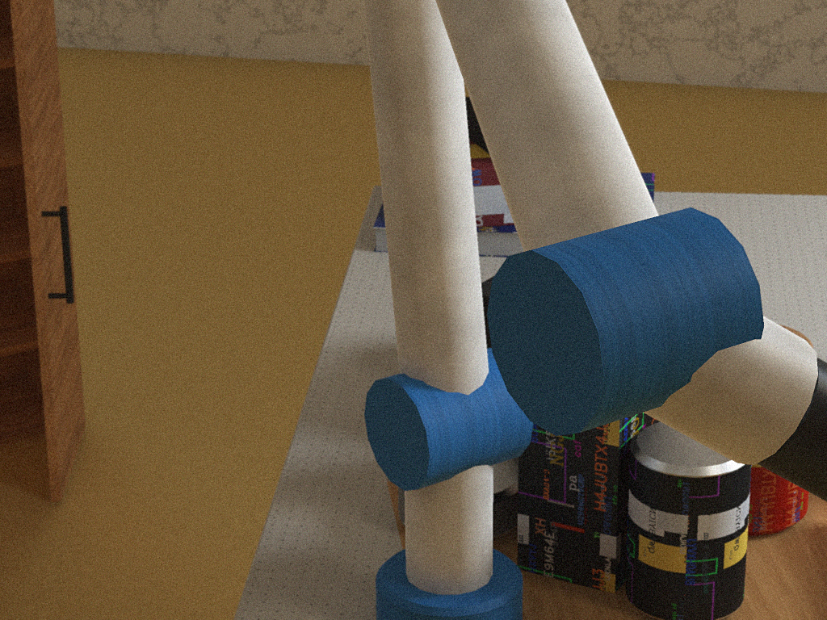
1. What's the distance from my viewpoint to the spot at pixel [470, 131]? Use cm. Format: JSON
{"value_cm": 200}
2. Depth to the spot at pixel [669, 592], please. Use cm. Format: JSON
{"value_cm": 138}
3. Range to the can at pixel [685, 528]? Use cm. Format: JSON
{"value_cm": 136}
4. Is the spot at pixel [468, 110] more than 400 cm from where the picture was taken? Format: JSON
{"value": false}
5. Give me the depth of the spot at pixel [669, 479]. Use cm. Format: JSON
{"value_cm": 135}
6. Guess how far the spot at pixel [650, 512] is from the lens. Use cm. Format: JSON
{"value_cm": 136}
7. Are the camera and the spot at pixel [3, 382] separated by more than 200 cm? Format: JSON
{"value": true}
